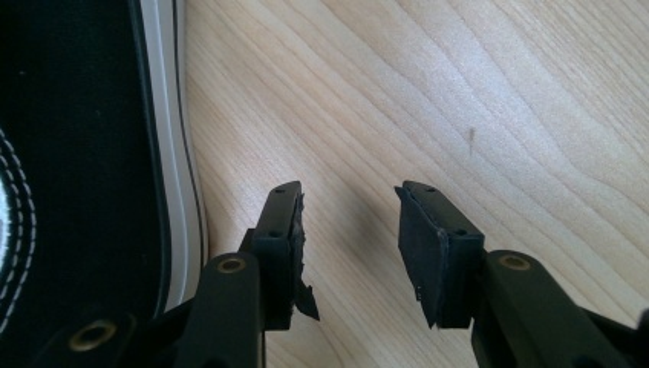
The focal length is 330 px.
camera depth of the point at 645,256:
124 millimetres.
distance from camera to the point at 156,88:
105 millimetres.
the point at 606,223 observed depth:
124 millimetres.
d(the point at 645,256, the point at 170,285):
170 millimetres.
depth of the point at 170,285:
104 millimetres.
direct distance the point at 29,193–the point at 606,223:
181 millimetres.
